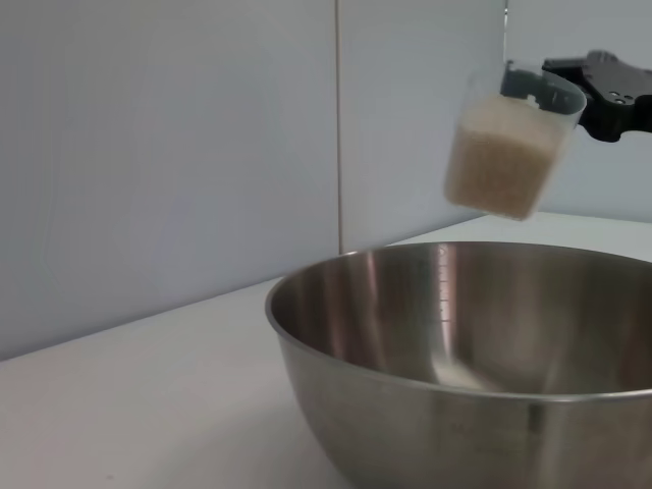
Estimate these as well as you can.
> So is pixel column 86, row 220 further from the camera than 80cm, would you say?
no
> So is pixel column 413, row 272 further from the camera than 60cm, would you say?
no
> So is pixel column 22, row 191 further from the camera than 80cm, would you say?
no
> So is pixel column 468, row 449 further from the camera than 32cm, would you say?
no
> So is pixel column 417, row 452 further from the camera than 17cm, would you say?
yes
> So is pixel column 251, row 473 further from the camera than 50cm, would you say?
no
